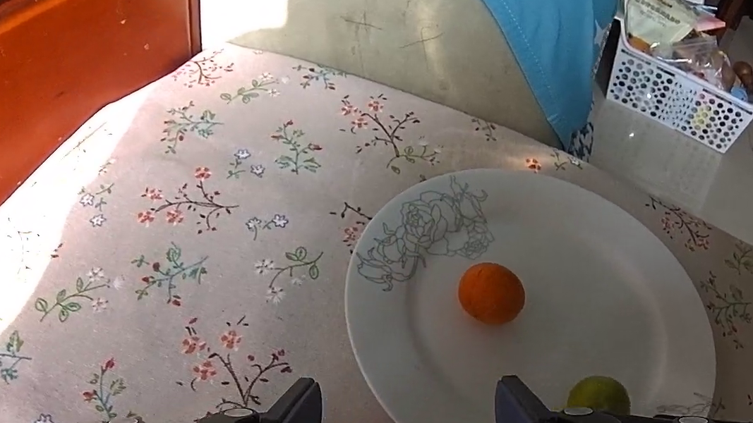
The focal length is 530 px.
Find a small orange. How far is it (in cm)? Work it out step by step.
Location: (490, 294)
Opposite edges: (463, 274), (518, 313)
Apparent size = sqrt((518 - 463)^2 + (313 - 274)^2) = 67 px
True size ≈ 3.4 cm
Depth = focal length * true size / apparent size = 530 * 3.4 / 67 = 26.9 cm
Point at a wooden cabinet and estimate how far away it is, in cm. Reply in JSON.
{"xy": [22, 42], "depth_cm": 23.6}
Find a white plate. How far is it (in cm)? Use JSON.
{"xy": [622, 310], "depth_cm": 28.4}
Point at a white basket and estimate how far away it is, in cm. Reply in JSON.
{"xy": [685, 99], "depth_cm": 107.9}
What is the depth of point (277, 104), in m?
0.362
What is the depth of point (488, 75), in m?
0.355
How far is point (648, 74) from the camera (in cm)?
108.4
